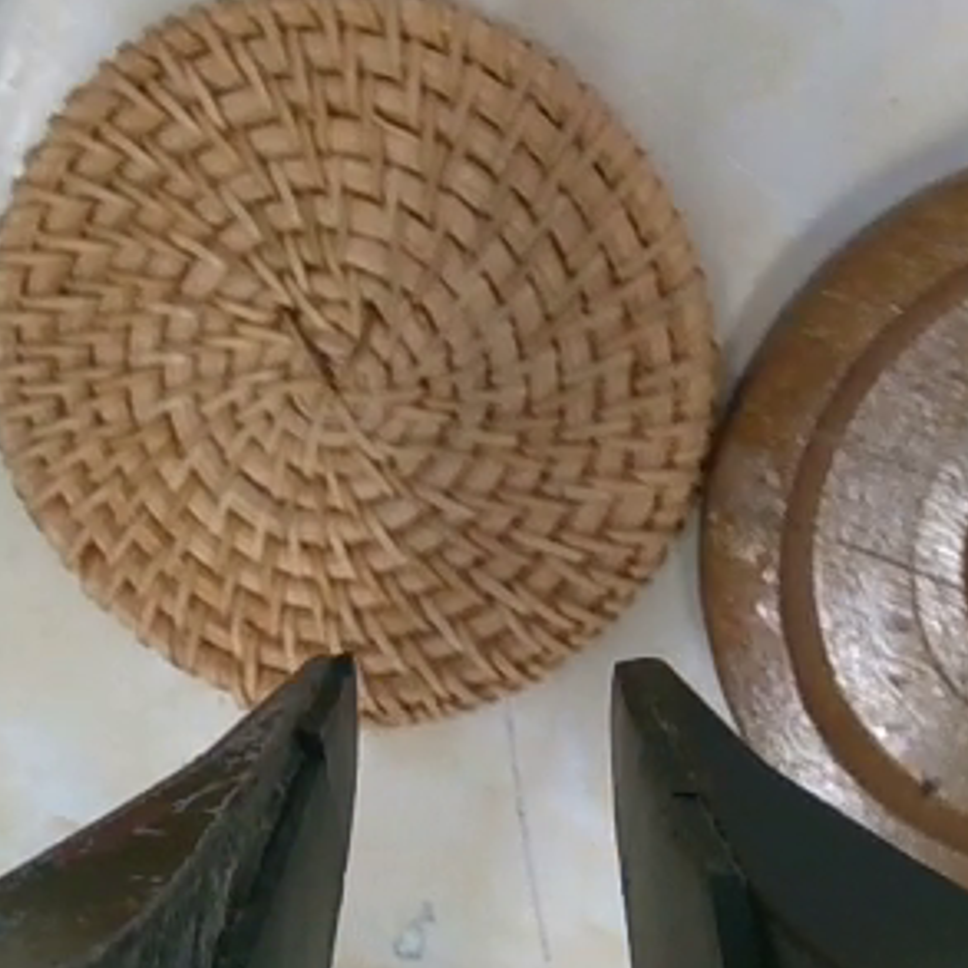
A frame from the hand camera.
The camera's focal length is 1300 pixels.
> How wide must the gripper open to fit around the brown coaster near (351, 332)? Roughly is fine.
98 mm
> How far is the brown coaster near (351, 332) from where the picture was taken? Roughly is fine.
171 mm
